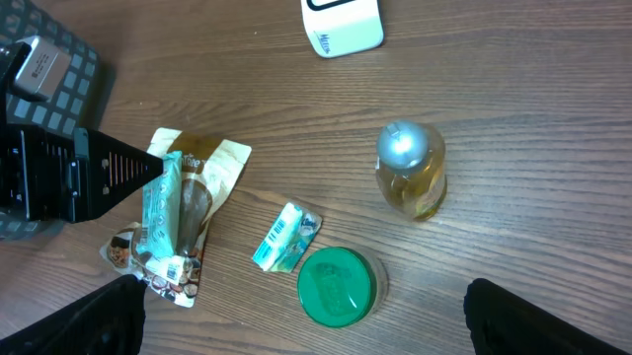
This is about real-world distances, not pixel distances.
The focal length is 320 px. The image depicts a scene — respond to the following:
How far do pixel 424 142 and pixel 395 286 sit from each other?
0.192 meters

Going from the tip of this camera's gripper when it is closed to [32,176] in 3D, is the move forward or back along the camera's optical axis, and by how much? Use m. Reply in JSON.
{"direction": "forward", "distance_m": 0.119}

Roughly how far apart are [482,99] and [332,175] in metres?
0.183

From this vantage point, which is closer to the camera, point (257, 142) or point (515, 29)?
point (515, 29)

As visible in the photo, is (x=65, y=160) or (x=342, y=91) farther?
(x=342, y=91)

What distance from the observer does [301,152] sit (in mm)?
408

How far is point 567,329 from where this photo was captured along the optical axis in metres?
0.064

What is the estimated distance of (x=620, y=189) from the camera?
27.6cm

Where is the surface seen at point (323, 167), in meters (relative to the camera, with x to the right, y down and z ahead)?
(0.012, -0.011, 0.391)

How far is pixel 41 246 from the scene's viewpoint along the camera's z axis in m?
0.565

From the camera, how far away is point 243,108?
46.2 centimetres

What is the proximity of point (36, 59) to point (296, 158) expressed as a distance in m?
0.261

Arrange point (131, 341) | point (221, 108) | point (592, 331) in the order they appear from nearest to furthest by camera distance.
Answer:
1. point (131, 341)
2. point (592, 331)
3. point (221, 108)

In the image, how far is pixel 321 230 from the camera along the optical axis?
37.2 cm

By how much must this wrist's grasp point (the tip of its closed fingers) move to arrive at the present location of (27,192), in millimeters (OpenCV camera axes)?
(-191, -24, 117)

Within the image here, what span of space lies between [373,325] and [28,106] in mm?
565

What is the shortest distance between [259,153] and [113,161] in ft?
0.668

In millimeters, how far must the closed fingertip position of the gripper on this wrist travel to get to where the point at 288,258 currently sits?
265

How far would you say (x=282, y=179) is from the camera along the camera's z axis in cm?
40.8

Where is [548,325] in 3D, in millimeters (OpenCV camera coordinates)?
(49, 31, 66)

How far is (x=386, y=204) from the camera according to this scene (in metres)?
0.351

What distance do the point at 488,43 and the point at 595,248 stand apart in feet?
0.751

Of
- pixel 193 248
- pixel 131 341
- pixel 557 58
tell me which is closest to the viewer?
pixel 131 341

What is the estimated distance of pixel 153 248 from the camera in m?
0.397

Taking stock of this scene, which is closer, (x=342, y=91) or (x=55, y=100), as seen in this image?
(x=342, y=91)

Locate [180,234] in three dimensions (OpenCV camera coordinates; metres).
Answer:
(-0.165, 0.073, 0.397)

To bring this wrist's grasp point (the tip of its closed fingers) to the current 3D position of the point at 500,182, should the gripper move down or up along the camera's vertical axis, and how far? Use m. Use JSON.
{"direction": "up", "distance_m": 0.028}
